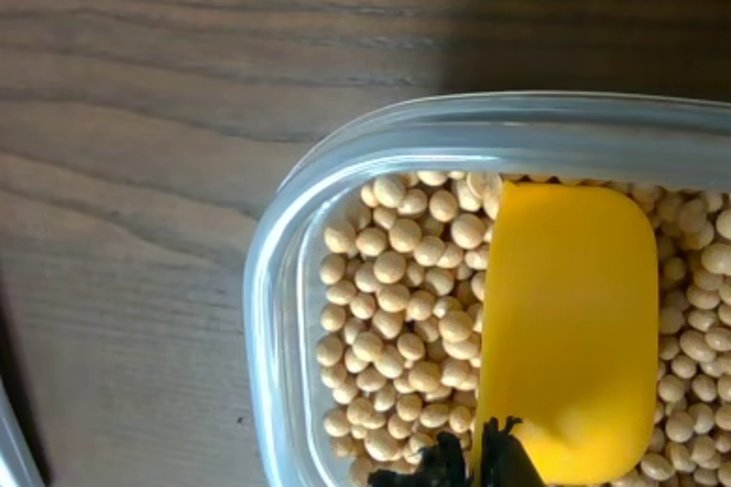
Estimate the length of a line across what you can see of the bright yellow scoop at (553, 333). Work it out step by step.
Real size: about 3.4 cm
Edge pixels: (484, 329), (656, 340)
Size in pixels = sqrt((656 - 484)^2 + (340 - 329)^2) = 172 px
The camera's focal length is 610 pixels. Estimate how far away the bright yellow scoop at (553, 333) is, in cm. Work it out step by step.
Distance from the camera = focal length * real size / size in pixels = 610 * 3.4 / 172 = 12.1 cm
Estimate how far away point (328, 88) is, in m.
0.17
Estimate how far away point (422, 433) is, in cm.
14.5
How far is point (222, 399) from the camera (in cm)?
23.2
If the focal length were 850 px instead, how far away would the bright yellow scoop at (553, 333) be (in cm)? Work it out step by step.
Distance from the camera = focal length * real size / size in pixels = 850 * 3.4 / 172 = 16.8 cm
